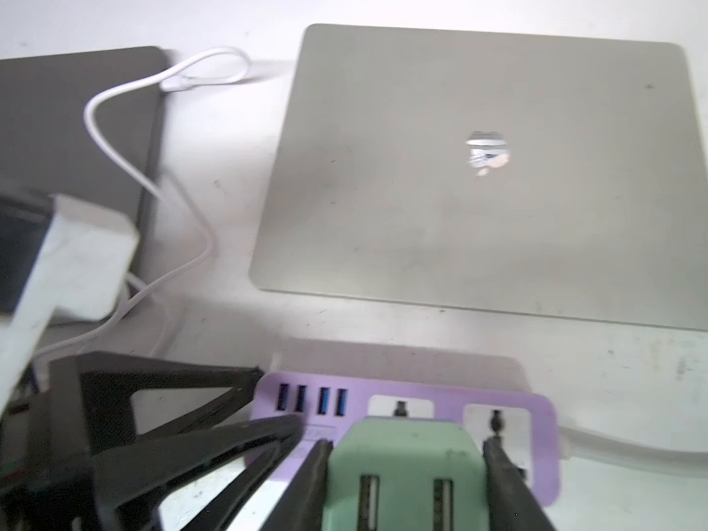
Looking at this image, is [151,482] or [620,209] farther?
[620,209]

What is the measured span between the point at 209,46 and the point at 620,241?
356 millimetres

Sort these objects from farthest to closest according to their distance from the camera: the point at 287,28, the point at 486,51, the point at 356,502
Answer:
the point at 287,28
the point at 486,51
the point at 356,502

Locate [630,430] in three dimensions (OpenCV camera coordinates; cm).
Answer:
(16.1, 8.9, 17.3)

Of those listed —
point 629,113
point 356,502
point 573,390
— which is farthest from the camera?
point 629,113

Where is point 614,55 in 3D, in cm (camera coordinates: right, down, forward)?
(20.5, -15.5, 23.6)

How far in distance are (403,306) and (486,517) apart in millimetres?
148

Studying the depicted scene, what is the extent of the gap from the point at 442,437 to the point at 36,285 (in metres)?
0.116

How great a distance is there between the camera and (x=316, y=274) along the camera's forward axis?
22.4cm

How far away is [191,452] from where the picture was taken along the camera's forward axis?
13.0cm

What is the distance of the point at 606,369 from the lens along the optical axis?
0.607 ft

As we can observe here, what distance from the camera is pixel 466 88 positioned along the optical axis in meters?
0.246

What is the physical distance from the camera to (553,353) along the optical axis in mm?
193

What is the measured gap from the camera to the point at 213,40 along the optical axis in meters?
0.312

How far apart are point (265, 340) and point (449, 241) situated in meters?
0.133

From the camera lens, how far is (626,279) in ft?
0.615

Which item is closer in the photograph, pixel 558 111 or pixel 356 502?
pixel 356 502

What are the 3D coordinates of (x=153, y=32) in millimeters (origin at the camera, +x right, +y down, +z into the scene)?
(-174, -192, 324)

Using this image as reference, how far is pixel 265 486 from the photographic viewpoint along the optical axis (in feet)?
0.647

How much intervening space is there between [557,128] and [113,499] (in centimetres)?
29.5

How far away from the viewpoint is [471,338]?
204 millimetres

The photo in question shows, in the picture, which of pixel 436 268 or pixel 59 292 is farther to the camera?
pixel 436 268

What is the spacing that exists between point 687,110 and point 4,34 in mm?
573
